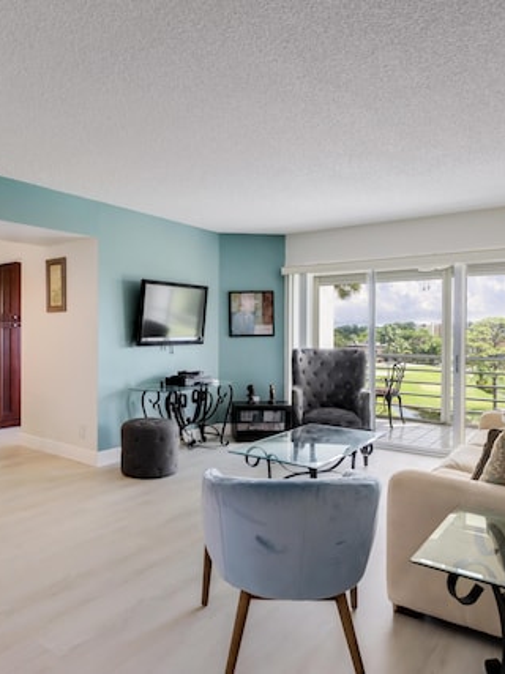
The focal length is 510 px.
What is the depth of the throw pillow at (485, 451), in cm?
237.7
